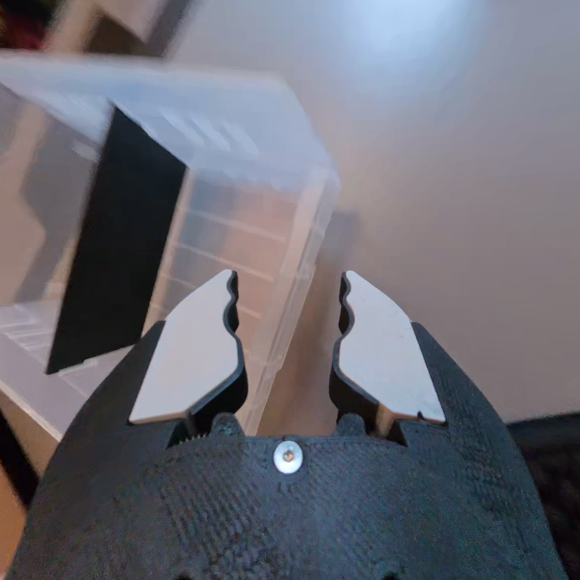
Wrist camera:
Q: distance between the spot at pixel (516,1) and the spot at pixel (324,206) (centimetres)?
Straight line: 17.4cm.
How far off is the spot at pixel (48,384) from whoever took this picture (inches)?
6.9in or so.
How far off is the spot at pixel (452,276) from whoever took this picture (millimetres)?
It's roughly 163mm from the lens.
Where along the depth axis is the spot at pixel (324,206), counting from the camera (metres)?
That's 0.149m.
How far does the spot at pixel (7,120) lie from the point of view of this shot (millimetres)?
Estimated at 359mm.
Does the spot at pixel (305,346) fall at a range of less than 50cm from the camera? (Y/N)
Y.
